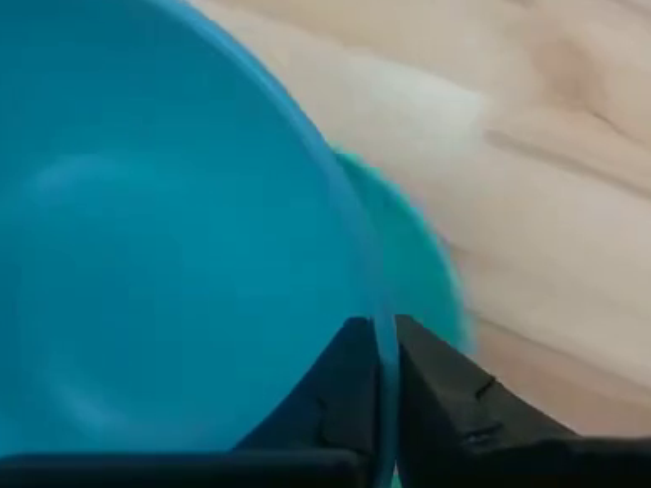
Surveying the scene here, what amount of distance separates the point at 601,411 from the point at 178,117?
8.84 inches

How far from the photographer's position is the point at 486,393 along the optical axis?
0.072 m

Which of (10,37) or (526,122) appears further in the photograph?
(526,122)

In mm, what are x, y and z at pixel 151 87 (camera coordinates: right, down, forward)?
(-41, -37, 127)

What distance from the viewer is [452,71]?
0.845 feet

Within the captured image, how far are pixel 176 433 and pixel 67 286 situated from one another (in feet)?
0.168

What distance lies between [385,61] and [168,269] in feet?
0.553

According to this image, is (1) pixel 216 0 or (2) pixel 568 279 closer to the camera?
(2) pixel 568 279

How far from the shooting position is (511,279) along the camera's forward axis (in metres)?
0.254

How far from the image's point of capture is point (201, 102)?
128 millimetres

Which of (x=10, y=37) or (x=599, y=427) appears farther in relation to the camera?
(x=599, y=427)

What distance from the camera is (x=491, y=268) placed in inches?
10.09

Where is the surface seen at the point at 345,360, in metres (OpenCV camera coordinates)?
(0.003, 0.018, 0.084)

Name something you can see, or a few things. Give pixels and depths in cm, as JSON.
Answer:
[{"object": "held bowl", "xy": [67, 258], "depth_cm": 15.1}]

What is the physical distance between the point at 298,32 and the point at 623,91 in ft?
0.506

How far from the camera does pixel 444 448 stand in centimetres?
6.3

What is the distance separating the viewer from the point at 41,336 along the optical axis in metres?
0.154

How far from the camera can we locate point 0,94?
12.7 cm
